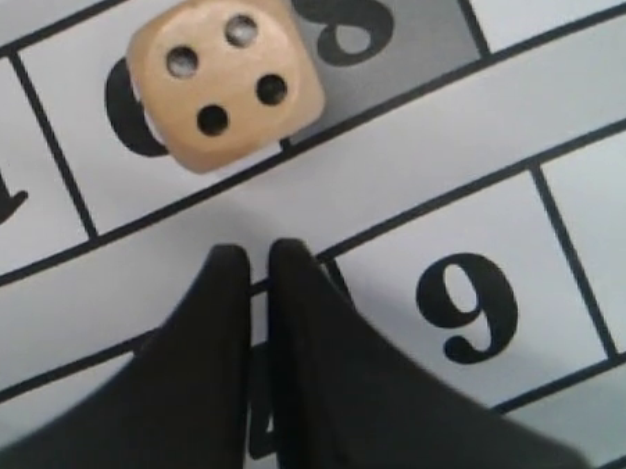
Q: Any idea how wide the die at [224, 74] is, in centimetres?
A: 3.0 centimetres wide.
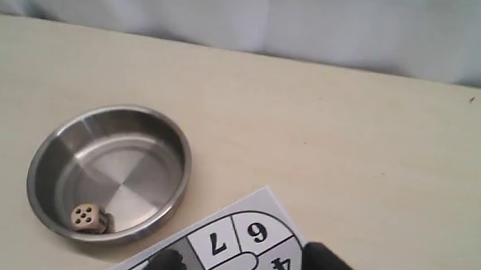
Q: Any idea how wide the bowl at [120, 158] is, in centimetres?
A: 18.0 centimetres wide.
